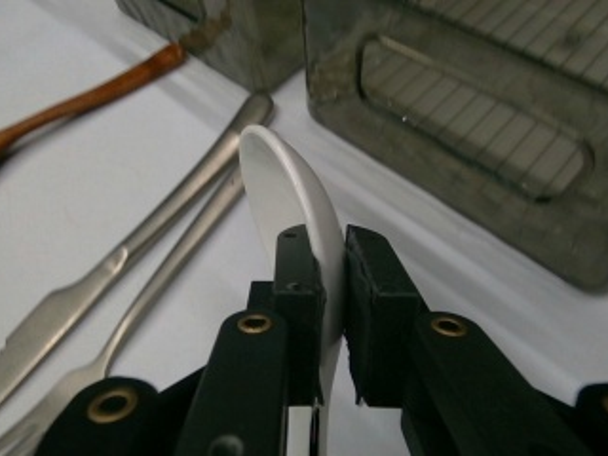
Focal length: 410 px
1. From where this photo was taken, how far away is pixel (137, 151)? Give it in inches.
8.3 in.
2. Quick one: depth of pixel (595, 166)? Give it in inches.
4.7 in.
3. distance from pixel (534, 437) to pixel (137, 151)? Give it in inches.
8.2 in.
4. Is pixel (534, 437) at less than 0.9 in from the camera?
No.
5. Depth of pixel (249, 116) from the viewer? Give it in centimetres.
21.0 cm.
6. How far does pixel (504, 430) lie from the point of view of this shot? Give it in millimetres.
49 mm.
